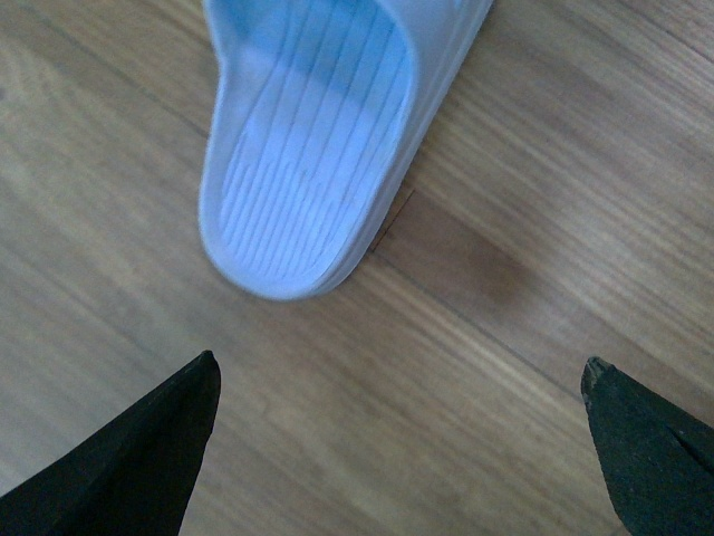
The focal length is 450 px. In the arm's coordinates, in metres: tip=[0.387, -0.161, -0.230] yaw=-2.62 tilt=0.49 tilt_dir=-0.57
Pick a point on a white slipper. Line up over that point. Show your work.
White slipper: pixel (333, 86)
Spot straight below the gripper: (428, 302)
Gap right in the picture: about -0.037 m
Gap up in the picture: about 0.086 m
Picture right, in the arm's axes = (cos(yaw), sin(yaw)) = (cos(-2.62), sin(-2.62)) = (-0.867, -0.498)
Picture up, in the arm's axes = (-sin(yaw), cos(yaw)) = (0.498, -0.867)
Move = gap right * picture right + gap up * picture up = -0.037 * (-0.867, -0.498) + 0.086 * (0.498, -0.867) = (0.075, -0.056) m
New position = tip + move = (0.387, -0.161) + (0.075, -0.056) = (0.462, -0.217) m
Distance to move = sqrt(0.075^2 + (-0.056)^2) = 0.094 m
Already lined up (within 0.02 m)? 0.094 >= 0.02, so no
